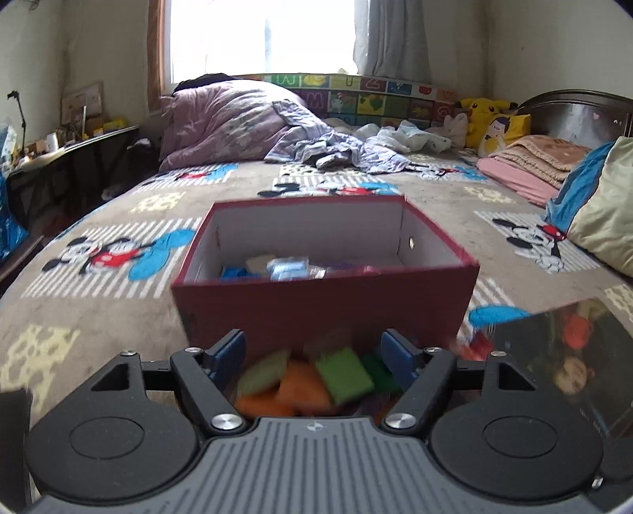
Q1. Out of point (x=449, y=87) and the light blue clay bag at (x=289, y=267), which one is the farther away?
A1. point (x=449, y=87)

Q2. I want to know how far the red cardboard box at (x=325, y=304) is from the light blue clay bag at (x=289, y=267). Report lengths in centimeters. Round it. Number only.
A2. 11

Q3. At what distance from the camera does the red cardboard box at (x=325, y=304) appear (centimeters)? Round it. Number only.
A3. 23

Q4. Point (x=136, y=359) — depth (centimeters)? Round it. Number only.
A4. 8

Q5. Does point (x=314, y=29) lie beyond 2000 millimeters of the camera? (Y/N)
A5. N

